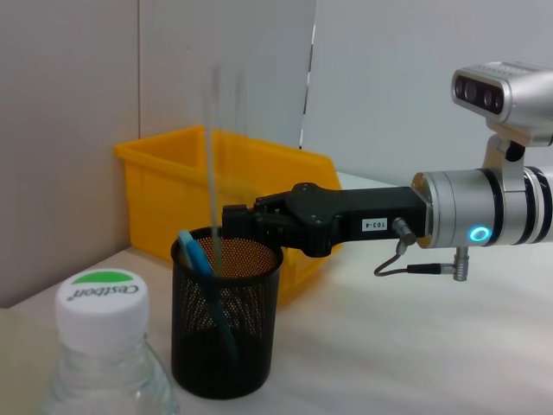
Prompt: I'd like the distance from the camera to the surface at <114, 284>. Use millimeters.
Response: Its depth is about 195 mm.

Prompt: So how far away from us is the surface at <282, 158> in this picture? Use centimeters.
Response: Maybe 59.6 cm.

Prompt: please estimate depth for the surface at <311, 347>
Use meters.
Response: Around 0.460 m.

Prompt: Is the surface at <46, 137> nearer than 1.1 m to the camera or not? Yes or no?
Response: Yes.

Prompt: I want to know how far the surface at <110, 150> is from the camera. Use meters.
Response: Depth: 0.541 m.

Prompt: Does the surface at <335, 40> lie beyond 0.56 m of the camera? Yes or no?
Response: Yes.

